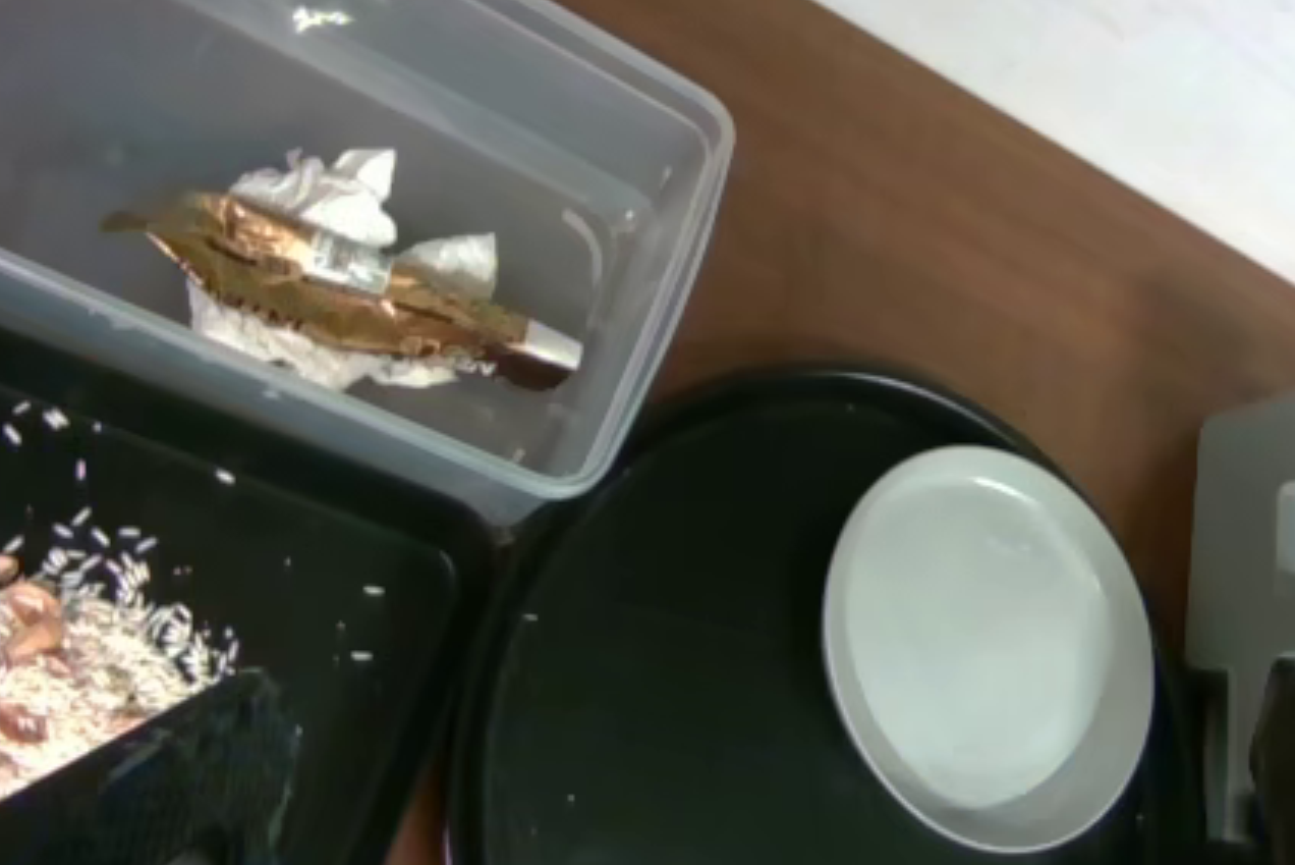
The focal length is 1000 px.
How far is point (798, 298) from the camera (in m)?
0.527
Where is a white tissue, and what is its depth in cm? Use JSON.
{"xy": [331, 197], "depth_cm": 38.1}
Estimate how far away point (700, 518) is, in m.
0.456
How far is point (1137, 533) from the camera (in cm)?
57.3
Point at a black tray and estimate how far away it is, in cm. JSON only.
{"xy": [664, 790], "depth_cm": 40.9}
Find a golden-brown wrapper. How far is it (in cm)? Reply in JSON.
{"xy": [282, 270], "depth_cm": 36.5}
